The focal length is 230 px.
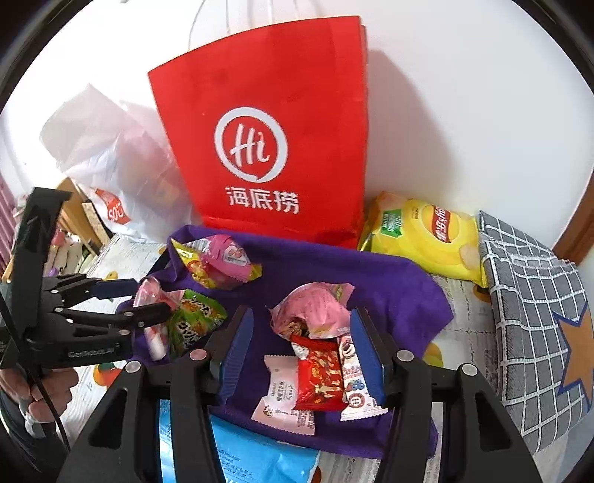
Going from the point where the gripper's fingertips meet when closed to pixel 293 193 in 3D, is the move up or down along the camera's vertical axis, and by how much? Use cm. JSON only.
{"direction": "up", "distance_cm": 9.8}

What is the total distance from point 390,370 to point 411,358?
0.033 feet

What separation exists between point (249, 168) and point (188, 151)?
0.086 meters

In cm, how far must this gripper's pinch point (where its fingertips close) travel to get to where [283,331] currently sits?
7.8

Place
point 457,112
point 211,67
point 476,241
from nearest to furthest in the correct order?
point 211,67 < point 457,112 < point 476,241

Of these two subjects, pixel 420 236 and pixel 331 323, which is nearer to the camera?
pixel 331 323

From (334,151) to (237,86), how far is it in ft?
0.354

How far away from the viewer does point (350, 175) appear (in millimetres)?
197

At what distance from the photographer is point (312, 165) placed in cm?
20.2

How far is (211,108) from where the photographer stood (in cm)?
18.1

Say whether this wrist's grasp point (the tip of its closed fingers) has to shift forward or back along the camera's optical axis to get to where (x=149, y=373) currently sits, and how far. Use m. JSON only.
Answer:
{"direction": "back", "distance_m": 0.067}

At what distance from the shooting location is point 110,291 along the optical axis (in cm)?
17.1

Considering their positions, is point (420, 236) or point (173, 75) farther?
point (420, 236)

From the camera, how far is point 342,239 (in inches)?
10.21

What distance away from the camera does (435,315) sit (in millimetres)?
206

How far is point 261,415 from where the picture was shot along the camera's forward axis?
0.514 feet

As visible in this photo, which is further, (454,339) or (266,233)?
(266,233)

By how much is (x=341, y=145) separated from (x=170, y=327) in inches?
9.12

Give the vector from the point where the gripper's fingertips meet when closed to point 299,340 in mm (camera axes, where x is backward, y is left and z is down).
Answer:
(-64, 3, 41)

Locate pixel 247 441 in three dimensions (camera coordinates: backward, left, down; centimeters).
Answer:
(-11.8, 3.8, 13.2)

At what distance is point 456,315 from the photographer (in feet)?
0.720

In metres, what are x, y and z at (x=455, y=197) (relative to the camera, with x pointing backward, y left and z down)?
(-0.288, -0.236, -0.085)

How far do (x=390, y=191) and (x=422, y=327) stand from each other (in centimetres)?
20.3

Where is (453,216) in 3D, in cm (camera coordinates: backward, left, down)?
(-26.8, -21.3, -5.2)

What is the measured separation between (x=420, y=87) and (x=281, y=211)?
0.235 m

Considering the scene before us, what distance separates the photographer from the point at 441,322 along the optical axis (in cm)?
20.3

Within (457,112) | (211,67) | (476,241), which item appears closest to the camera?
(211,67)
